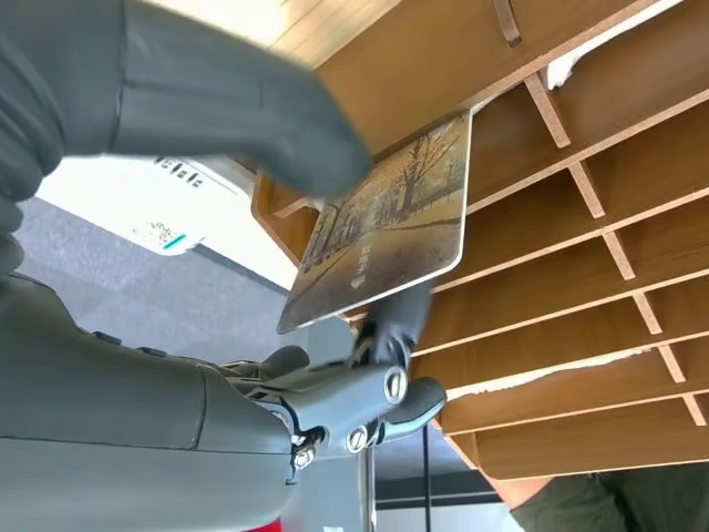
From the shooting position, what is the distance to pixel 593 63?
0.488 ft

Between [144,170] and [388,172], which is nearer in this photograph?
[388,172]

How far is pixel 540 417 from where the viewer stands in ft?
0.74

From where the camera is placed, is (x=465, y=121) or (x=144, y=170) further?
(x=144, y=170)

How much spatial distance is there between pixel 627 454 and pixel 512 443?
0.184ft

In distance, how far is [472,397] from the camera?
0.825 feet

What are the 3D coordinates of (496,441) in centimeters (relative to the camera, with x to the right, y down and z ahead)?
(7.7, 9.6, 27.1)

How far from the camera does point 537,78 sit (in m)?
0.13

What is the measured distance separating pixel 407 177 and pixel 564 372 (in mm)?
143

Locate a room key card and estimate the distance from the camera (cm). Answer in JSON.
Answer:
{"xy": [387, 222], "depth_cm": 12.2}

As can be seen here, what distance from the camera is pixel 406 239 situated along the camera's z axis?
0.11m

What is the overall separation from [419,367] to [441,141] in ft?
0.45

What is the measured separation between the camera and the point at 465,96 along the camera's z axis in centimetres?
13.9

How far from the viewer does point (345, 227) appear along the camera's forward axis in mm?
137

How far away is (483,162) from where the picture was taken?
0.16m

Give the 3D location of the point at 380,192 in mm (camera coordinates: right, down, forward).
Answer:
(7, -20, 138)
